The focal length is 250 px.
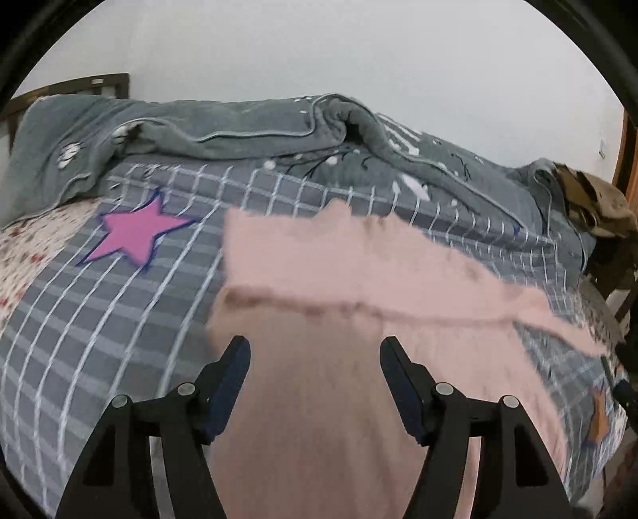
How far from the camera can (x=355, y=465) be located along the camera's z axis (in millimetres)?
118

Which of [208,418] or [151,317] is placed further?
[151,317]

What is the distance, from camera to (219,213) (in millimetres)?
335

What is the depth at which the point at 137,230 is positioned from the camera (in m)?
0.262

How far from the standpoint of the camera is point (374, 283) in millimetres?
269

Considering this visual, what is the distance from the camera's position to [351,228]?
0.357 m

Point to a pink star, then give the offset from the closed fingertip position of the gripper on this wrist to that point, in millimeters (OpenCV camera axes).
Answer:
(136, 232), offset (-238, -95, 129)

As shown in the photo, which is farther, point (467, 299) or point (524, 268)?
point (524, 268)

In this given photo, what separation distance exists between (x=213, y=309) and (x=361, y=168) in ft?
1.137

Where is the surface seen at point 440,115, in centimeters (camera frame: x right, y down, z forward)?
(41.9, -54.3, 61.3)

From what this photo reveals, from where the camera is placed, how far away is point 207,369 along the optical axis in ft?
0.268

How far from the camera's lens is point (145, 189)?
30.8 cm

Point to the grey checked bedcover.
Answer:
(120, 327)

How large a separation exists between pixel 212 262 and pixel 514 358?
371 millimetres

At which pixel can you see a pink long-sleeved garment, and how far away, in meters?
(339, 319), 0.215 meters

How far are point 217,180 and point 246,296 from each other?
0.234 metres

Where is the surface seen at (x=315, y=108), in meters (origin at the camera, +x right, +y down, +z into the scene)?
(0.000, -0.316, 0.382)

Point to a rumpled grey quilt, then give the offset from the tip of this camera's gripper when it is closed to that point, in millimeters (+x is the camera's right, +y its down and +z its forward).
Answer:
(247, 132), offset (-121, -294, 243)

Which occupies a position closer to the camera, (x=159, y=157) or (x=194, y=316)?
(x=194, y=316)

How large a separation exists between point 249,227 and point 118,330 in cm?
17.5

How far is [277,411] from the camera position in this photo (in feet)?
0.461
